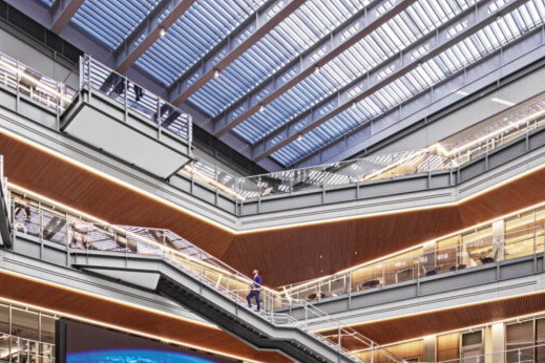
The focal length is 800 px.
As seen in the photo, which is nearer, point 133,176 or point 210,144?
point 133,176

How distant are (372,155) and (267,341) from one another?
11.7 m

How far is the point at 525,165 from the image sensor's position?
28876 mm

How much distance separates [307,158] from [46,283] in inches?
816

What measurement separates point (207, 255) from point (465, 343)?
43.2ft

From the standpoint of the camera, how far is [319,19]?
32.5 m

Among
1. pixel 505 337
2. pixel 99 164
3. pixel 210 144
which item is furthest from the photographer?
pixel 210 144

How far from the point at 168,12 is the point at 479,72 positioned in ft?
46.1

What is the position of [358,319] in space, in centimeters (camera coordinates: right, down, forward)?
(354, 570, 3282)

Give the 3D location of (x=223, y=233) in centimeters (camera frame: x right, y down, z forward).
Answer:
(-210, 221, 3374)

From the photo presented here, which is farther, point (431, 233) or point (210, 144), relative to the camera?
point (210, 144)

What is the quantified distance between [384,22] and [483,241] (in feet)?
30.4

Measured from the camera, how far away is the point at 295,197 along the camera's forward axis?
3363 centimetres

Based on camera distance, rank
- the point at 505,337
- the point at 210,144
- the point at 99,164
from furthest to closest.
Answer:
the point at 210,144 > the point at 505,337 > the point at 99,164

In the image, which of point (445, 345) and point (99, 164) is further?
point (445, 345)

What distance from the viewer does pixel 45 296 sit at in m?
28.1

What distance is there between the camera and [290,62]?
35016 millimetres

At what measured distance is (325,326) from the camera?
32.6m

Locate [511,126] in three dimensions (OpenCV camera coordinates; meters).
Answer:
(8.79, -2.00, 30.11)

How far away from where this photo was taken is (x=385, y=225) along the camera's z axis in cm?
3368

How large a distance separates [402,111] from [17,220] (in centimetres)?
2044

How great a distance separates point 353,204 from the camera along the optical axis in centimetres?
3292

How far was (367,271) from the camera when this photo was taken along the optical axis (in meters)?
34.1
